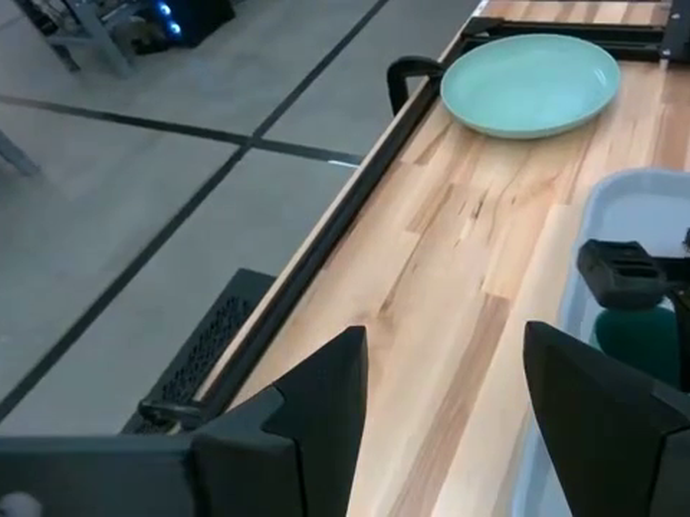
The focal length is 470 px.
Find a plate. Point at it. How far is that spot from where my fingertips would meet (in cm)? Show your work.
Where the fingertips would meet: pixel (444, 344), depth ≈ 11.0 cm
Plate: pixel (532, 84), depth ≈ 71.6 cm
Ahead = object depth − fingertip depth = 71.6 − 11.0 = 60.6 cm
Right of the fingertips ≈ 19.2 cm
Down from the fingertips ≈ -29.6 cm
Distance = √(ahead² + right² + down²) = √(60.6² + 19.2² + (-29.6)²) = 70.1 cm
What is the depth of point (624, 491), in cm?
6.7
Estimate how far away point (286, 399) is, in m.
0.069
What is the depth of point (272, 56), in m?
3.023
